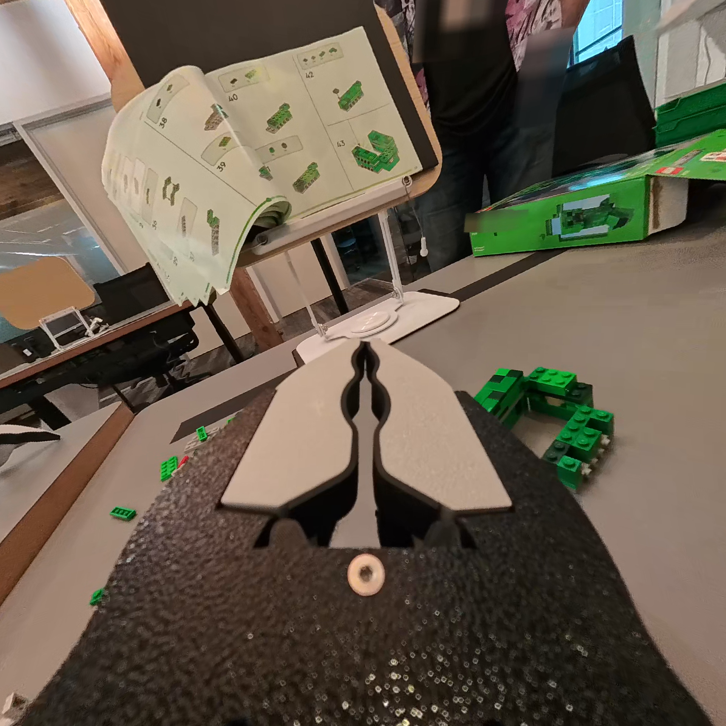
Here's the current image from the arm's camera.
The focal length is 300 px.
Distance of the open instruction booklet at (x=275, y=129) relative to the green lego build at (x=550, y=416)?
Looks like 40.3 centimeters.
Measure the point at (x=449, y=229) to the person at (x=471, y=118), straight line.
roughly 28.9 centimeters
how far away is the box at (x=570, y=220) from the camera in this shot
About 43.2 centimeters.
The booklet stand at (x=377, y=318) and the point at (x=473, y=500): which of them is farther from the lens?
It would be the booklet stand at (x=377, y=318).
distance camera the green lego build at (x=550, y=416)
The camera is 20.2 centimeters from the green lego build at (x=550, y=416).
Distance from the table at (x=589, y=314) to the box at (x=570, y=220)?
Looks like 22.6 centimeters.
Which of the two, the person at (x=471, y=118) or the open instruction booklet at (x=275, y=129), is further from the camera?
I think the person.
Find the distance between the table at (x=589, y=314) and the camera.
28.9 centimeters.
